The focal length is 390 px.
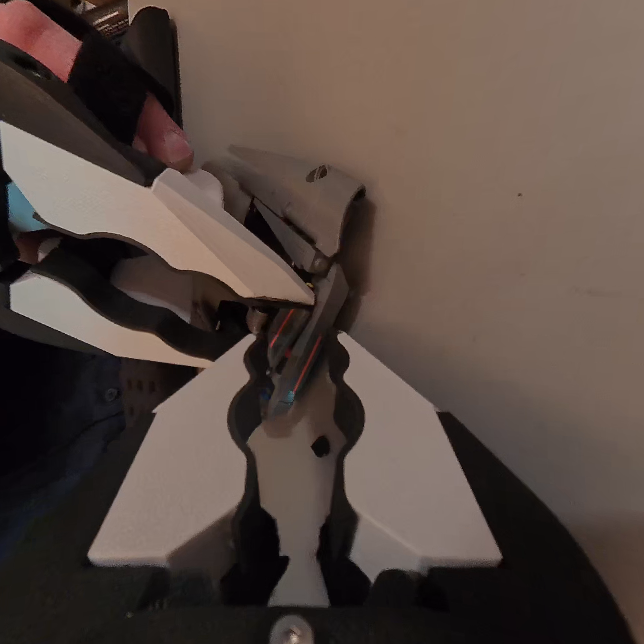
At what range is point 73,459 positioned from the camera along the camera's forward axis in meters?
0.311

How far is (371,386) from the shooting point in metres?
0.102

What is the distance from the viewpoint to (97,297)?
14.3 centimetres

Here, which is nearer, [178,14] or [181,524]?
[181,524]

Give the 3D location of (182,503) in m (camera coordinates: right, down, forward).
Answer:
(-0.026, 0.034, 0.066)

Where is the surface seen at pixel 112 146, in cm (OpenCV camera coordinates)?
(-5.8, -4.6, 10.9)

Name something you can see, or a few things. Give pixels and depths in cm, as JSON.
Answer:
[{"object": "grey model", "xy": [299, 196], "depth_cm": 15.8}]

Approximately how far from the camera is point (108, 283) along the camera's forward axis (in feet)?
0.494

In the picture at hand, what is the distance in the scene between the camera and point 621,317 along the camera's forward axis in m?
0.098

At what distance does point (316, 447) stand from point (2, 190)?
0.147 meters

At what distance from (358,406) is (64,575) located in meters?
0.067

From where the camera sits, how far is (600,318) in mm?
101

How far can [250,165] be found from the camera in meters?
0.181

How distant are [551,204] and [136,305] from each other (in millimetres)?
144

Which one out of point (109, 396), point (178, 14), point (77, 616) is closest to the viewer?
point (77, 616)

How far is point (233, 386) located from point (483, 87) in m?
0.112

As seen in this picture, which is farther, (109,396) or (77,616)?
(109,396)

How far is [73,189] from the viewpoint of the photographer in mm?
115
